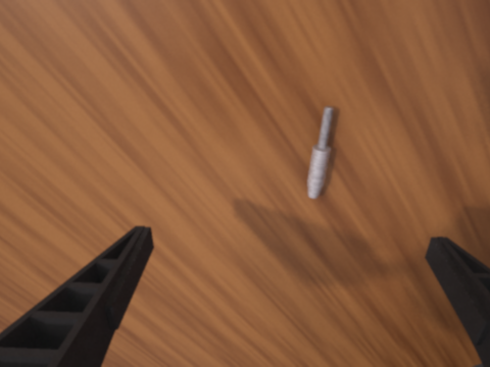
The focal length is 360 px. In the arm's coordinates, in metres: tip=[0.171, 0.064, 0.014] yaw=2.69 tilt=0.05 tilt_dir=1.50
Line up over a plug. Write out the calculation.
Plug: at (320, 156)
Going straight down, the gripper lands at: (283, 177)
Error right in the picture ≈ 0.014 m
Error up in the picture ≈ 0.015 m
Picture right, in the arm's axes = (cos(yaw), sin(yaw)) = (cos(2.69), sin(2.69)) = (-0.900, 0.436)
Picture up, in the arm's axes = (-sin(yaw), cos(yaw)) = (-0.436, -0.900)
Move = error right × picture right + error up × picture up = 0.014 × (-0.900, 0.436) + 0.015 × (-0.436, -0.900) = (-0.019, -0.007) m
New position = tip + move = (0.171, 0.064) + (-0.019, -0.007) = (0.152, 0.057) m
Distance to move = √((-0.019)² + (-0.007)²) = 0.02025 m
Lined up before the move (within 0.02 m)? 0.02025 ≥ 0.02, so no
